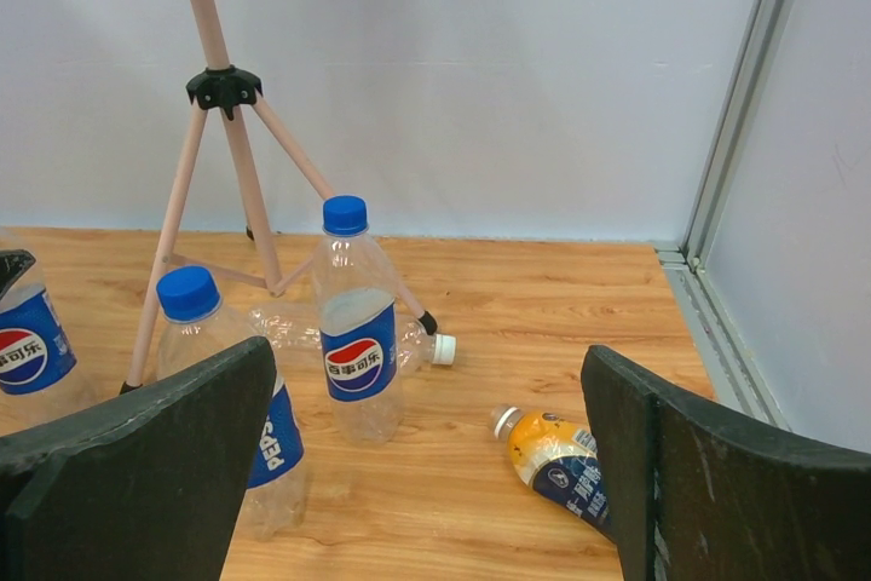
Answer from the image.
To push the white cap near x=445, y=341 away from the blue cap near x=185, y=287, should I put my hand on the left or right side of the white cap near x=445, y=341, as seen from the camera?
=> Left.
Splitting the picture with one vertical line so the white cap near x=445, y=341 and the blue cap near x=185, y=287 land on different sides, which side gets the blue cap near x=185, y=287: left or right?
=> Left.
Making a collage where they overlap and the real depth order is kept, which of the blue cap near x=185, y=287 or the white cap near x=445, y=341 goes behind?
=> The white cap.
